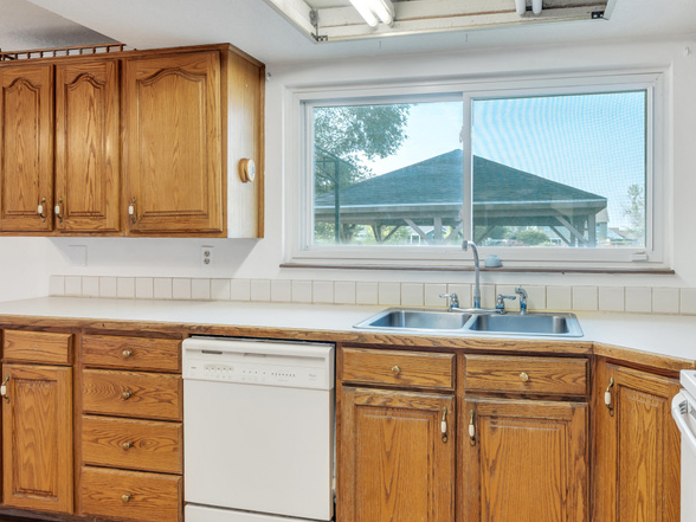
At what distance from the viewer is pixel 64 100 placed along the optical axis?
2810mm

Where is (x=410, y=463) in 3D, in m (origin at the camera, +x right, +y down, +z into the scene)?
(0.23, 0.73, 1.89)

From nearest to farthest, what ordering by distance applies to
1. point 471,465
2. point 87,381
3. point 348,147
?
point 471,465 < point 87,381 < point 348,147

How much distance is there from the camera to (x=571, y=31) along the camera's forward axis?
7.10 ft

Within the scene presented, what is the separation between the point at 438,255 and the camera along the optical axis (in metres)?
2.56

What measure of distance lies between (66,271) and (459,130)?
7.66ft

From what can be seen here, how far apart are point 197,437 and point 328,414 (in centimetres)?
57

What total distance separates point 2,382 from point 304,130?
1.77 m

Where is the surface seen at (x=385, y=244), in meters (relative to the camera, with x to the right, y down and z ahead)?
(0.21, -0.09, 2.70)

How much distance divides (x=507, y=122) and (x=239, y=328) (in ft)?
5.10

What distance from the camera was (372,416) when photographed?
194 cm

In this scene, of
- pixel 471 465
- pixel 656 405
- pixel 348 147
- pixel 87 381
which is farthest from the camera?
pixel 348 147

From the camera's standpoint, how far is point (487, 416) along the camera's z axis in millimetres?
1795

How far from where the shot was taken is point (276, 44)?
2.48 metres

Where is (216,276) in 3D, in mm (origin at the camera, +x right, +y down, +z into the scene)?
(-679, 81, 2933)

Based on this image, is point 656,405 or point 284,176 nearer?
point 656,405

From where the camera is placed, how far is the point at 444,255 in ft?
8.38

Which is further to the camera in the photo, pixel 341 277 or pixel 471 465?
pixel 341 277

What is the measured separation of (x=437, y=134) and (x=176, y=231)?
4.41 ft

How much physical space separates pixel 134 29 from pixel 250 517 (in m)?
2.06

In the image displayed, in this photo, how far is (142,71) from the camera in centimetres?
265

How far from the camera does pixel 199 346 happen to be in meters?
2.17
